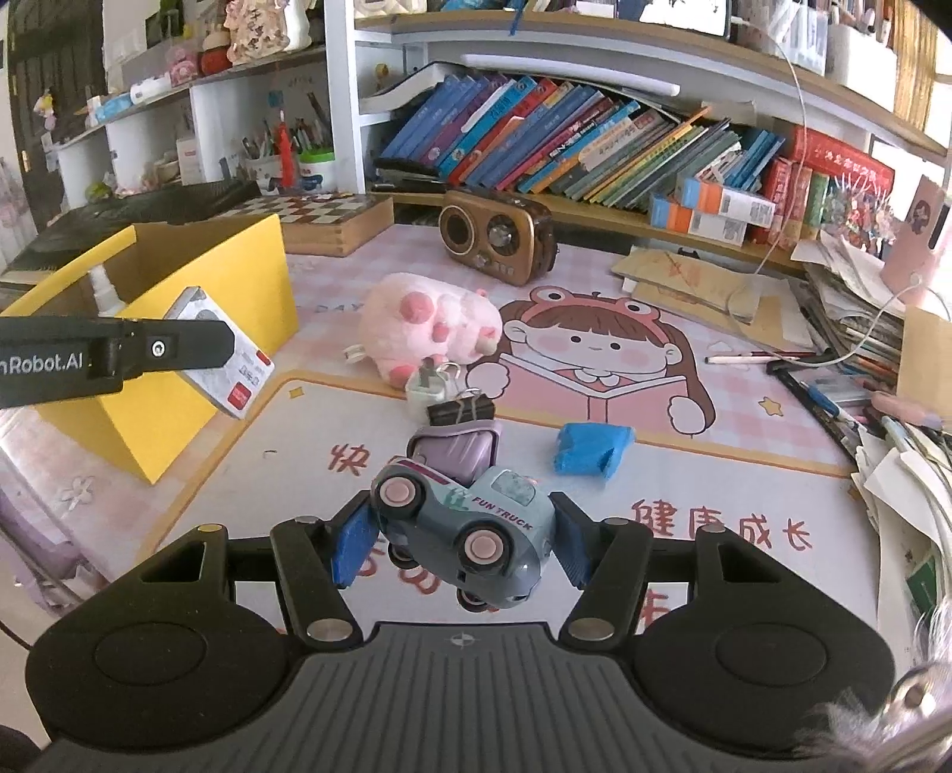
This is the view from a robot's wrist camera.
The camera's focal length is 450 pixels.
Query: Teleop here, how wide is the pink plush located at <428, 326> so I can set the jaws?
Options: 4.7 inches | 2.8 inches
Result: 2.8 inches
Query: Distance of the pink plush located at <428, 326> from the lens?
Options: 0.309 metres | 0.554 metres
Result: 0.309 metres
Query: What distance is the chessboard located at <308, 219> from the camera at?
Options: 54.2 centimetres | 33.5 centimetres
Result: 54.2 centimetres
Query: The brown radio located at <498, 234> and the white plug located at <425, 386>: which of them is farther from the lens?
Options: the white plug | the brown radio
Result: the brown radio
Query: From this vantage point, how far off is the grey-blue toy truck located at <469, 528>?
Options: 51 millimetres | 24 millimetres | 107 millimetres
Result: 107 millimetres
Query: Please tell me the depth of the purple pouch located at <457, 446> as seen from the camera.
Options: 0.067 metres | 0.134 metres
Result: 0.134 metres
